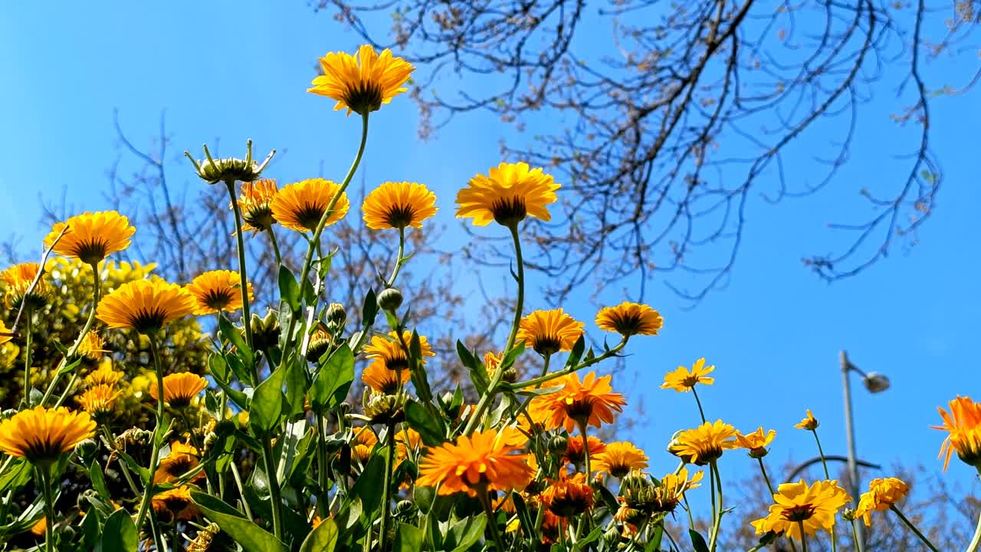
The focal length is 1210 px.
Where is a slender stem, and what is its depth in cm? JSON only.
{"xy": [156, 437], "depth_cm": 73.6}
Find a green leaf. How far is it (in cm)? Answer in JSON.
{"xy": [267, 404], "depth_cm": 66.4}
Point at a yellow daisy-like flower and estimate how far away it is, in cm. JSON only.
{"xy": [477, 464], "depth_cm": 63.7}
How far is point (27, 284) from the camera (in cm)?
100.4
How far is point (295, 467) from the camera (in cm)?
73.1
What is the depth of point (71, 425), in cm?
70.1
